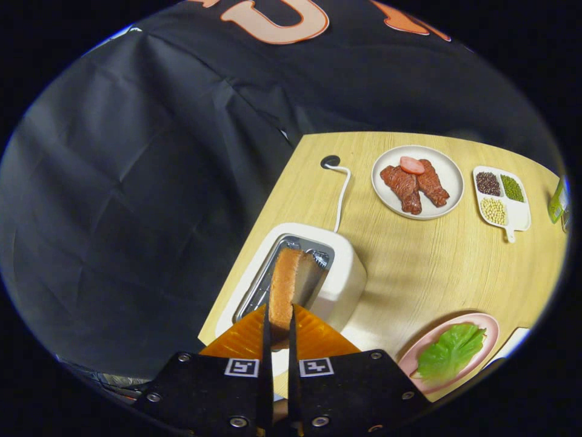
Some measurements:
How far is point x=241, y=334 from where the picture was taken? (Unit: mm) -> About 91 mm.
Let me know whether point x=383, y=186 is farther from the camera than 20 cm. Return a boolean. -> True
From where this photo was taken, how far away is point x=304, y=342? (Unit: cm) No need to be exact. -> About 9 cm.
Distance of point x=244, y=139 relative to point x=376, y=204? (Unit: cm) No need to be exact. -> About 68 cm.
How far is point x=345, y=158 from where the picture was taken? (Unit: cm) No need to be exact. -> About 51 cm.
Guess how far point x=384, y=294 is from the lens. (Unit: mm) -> About 288 mm.
